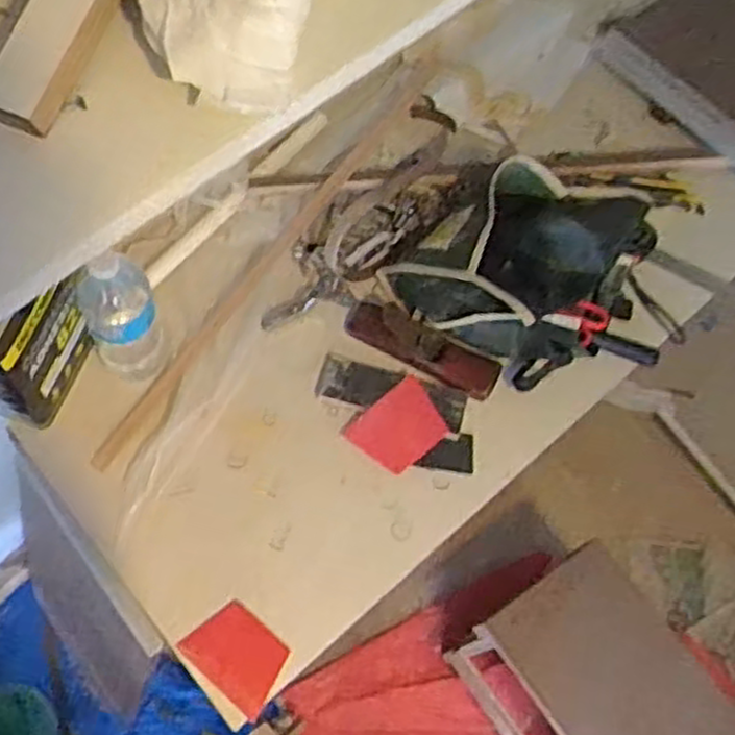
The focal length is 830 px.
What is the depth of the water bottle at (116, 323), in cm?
94.6
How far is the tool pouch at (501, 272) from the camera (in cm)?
103.3
